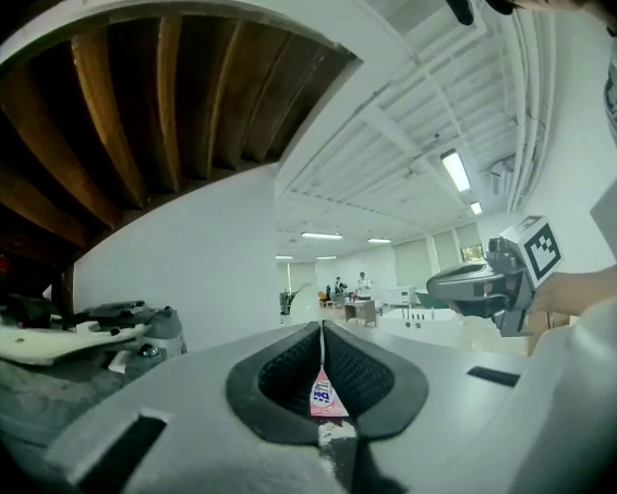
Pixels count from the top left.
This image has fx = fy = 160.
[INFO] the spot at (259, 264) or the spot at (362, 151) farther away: spot at (362, 151)
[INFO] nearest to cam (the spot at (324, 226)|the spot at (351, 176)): spot at (351, 176)
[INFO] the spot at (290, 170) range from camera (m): 1.66
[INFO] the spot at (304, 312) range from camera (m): 0.13
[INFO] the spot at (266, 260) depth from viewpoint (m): 1.48
